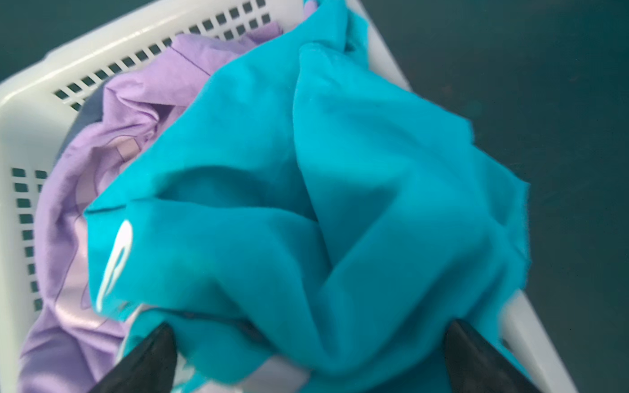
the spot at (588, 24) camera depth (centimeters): 29.4
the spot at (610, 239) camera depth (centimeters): 26.7
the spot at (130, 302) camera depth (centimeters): 10.4
